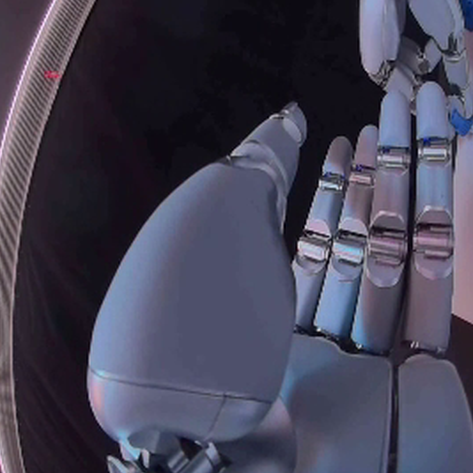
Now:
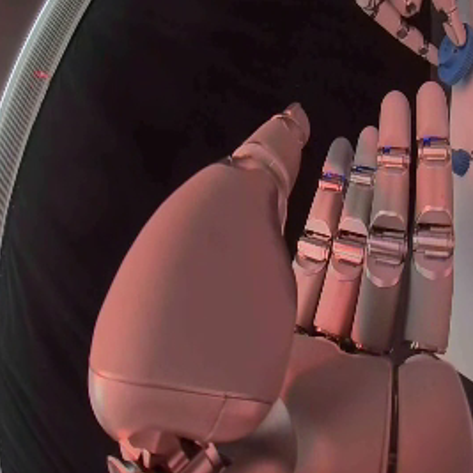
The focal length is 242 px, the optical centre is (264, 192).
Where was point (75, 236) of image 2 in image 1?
[92, 228]
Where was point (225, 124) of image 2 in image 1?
[237, 107]
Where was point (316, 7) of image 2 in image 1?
out of view
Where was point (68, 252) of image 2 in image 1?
[86, 244]
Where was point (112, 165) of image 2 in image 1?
[126, 156]
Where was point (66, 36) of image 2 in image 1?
[73, 35]
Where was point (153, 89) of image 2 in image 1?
[163, 78]
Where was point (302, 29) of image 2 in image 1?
[308, 9]
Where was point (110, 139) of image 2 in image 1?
[123, 130]
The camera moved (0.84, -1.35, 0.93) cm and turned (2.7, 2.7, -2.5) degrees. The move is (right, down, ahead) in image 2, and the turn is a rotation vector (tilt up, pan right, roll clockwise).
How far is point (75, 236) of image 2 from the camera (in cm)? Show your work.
In image 1: (92, 228)
Lens distortion: too large to triangulate
Depth by eye ≈ 64.0 cm
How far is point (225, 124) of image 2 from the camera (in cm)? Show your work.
In image 1: (237, 107)
Lens distortion: too large to triangulate
Depth by eye ≈ 63.0 cm
